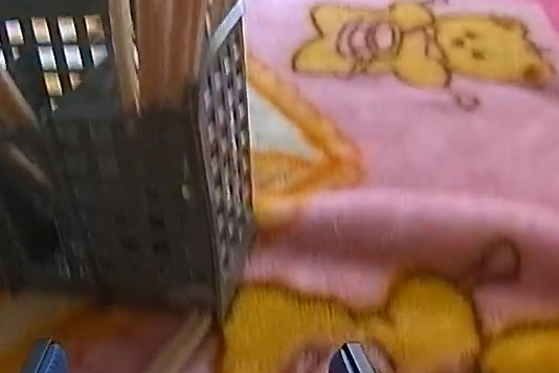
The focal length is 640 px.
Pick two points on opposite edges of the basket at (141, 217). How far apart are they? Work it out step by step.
Real size: about 13.2 cm
Opposite edges: (50, 291), (51, 16)
Size in pixels = sqrt((51 - 50)^2 + (291 - 16)^2) = 275 px
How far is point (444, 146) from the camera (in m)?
0.366
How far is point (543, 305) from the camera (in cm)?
25.6
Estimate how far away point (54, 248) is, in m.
0.297
